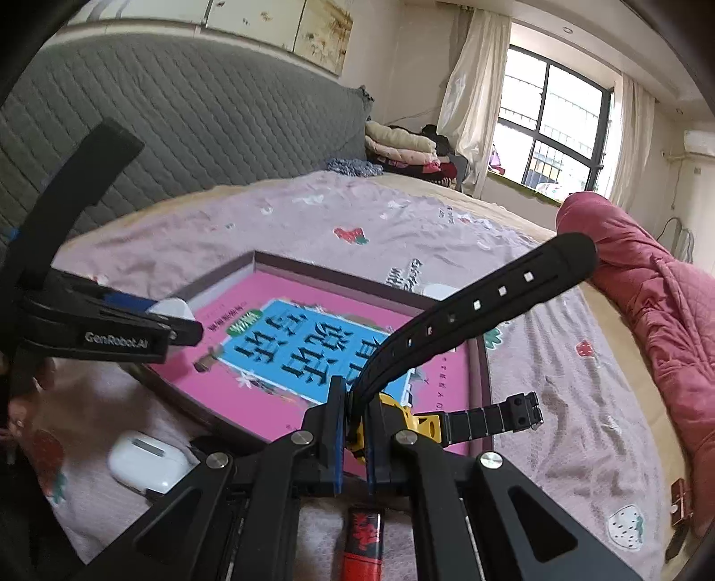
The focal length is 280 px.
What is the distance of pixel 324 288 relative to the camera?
0.339 m

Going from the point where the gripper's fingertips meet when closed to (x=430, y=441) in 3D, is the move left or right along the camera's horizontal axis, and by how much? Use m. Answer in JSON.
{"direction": "right", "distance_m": 0.022}

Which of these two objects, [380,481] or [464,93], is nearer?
[380,481]

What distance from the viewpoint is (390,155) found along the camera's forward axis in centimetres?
163.7

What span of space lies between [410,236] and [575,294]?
423 mm

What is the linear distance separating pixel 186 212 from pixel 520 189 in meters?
2.866

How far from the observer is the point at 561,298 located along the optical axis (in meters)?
0.453

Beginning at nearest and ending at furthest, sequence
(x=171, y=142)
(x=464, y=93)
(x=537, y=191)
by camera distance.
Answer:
(x=171, y=142) → (x=464, y=93) → (x=537, y=191)

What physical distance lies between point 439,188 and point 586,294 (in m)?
1.147

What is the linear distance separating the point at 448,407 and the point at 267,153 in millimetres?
1056

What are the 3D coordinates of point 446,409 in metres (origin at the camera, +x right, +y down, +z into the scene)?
(0.075, 0.080, 0.209)

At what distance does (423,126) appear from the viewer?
2.194 m

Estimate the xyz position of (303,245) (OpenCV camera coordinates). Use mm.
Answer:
(-89, -116, 459)

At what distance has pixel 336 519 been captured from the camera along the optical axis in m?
0.135

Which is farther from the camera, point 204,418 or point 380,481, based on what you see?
point 204,418

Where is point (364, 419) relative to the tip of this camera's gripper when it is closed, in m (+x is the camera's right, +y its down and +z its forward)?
(0.002, 0.002, -0.035)

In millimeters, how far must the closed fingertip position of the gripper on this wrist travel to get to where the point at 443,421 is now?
52

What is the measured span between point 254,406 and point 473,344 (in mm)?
223

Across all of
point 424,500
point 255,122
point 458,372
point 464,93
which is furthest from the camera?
point 464,93

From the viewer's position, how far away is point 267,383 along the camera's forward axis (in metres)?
0.206

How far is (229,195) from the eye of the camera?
2.143ft

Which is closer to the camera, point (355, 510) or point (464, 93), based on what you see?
point (355, 510)

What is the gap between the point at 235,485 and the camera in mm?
60

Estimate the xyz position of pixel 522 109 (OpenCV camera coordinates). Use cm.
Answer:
(201.4, -244.8, 213.7)

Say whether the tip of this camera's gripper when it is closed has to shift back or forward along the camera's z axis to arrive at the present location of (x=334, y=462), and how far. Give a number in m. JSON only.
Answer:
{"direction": "back", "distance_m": 0.057}

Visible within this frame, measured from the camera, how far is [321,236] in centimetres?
50.2

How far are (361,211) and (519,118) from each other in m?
3.262
